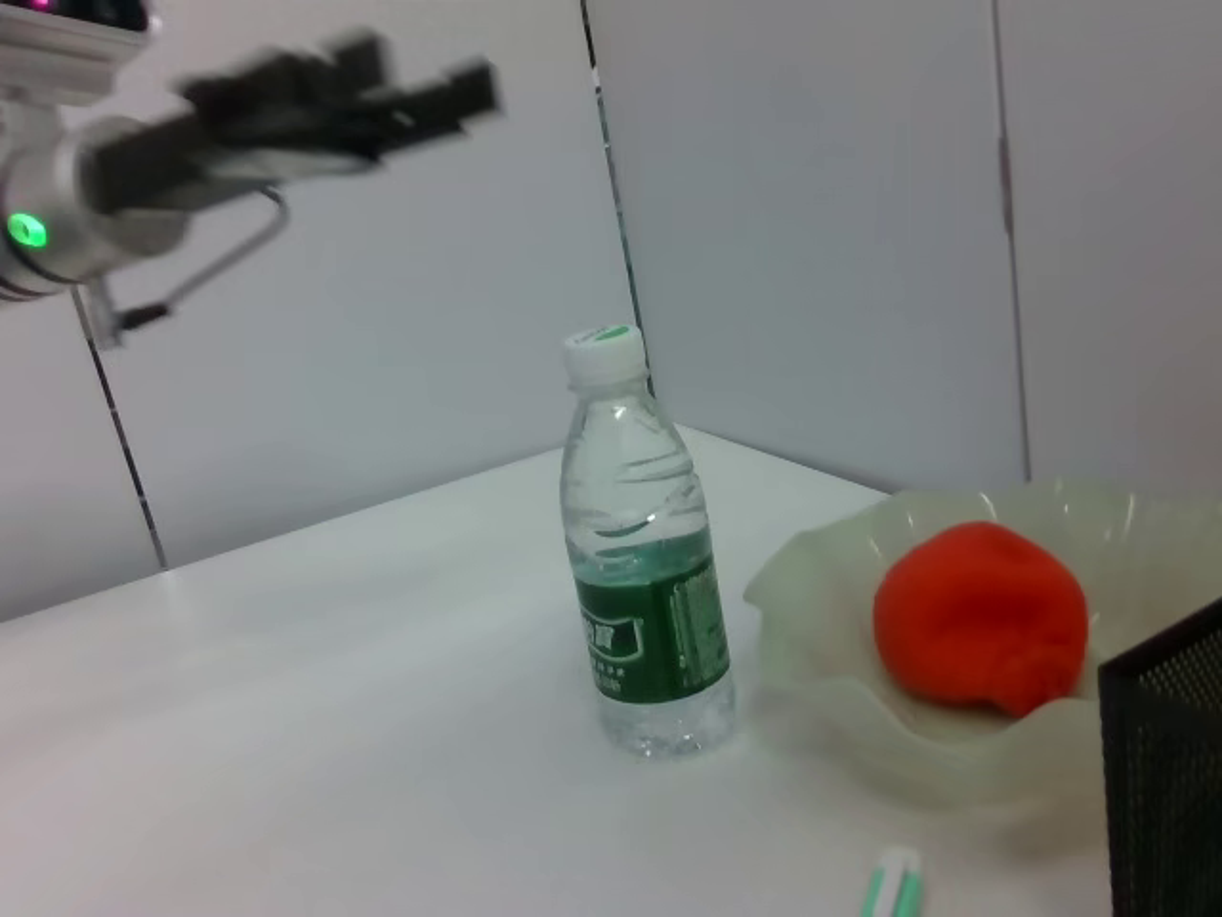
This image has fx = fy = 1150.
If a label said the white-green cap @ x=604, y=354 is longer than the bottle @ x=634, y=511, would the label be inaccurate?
yes
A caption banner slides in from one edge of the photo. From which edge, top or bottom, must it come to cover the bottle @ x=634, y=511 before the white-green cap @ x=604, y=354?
bottom
